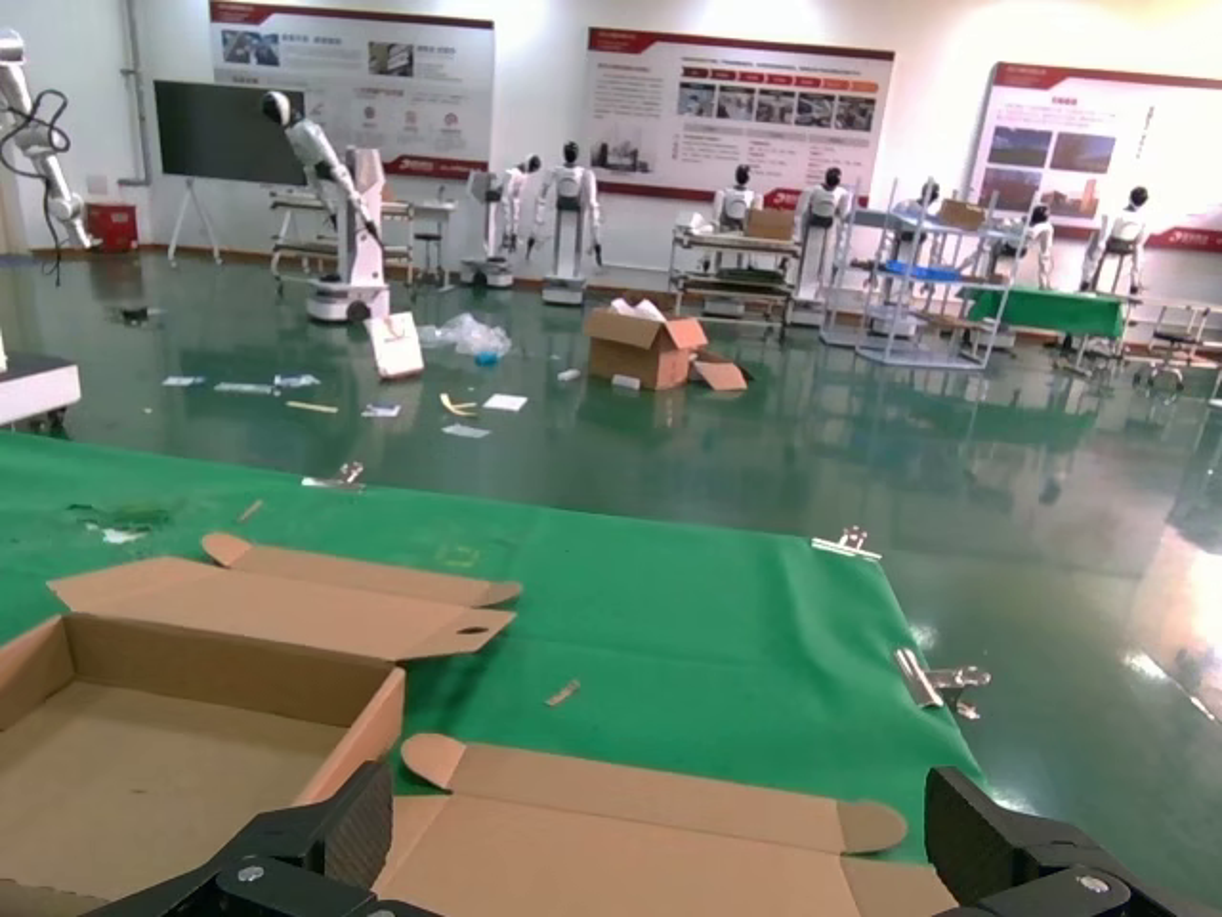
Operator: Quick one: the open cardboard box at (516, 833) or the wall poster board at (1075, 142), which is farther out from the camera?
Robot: the wall poster board
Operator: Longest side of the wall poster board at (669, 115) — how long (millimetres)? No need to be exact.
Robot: about 2355 mm
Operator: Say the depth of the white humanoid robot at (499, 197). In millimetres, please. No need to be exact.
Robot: about 6260 mm
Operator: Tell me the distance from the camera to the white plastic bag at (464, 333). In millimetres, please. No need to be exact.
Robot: about 5181 mm
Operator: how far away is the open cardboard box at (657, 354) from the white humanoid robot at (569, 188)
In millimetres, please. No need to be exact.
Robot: about 2441 mm
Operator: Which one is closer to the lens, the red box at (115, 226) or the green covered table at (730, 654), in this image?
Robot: the green covered table
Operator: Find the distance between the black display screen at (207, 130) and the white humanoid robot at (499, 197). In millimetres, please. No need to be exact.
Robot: about 2507 mm
